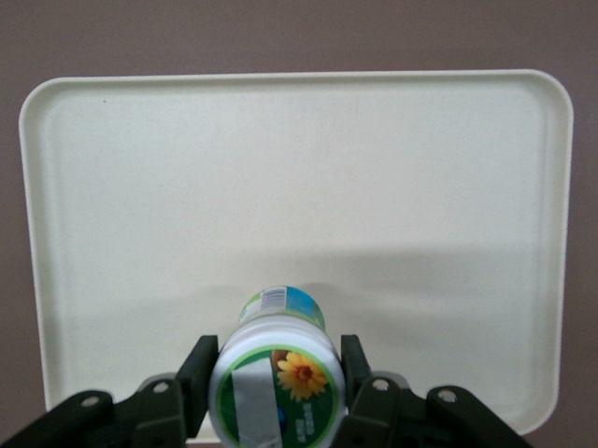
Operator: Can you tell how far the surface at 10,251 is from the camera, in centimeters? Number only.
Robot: 26.6
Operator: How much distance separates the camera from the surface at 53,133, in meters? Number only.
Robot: 0.258
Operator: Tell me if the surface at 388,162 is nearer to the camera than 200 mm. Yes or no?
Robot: no
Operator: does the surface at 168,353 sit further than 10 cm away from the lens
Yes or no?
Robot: yes
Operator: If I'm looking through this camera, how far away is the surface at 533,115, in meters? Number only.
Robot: 0.258
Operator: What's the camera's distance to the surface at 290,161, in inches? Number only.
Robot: 10.3
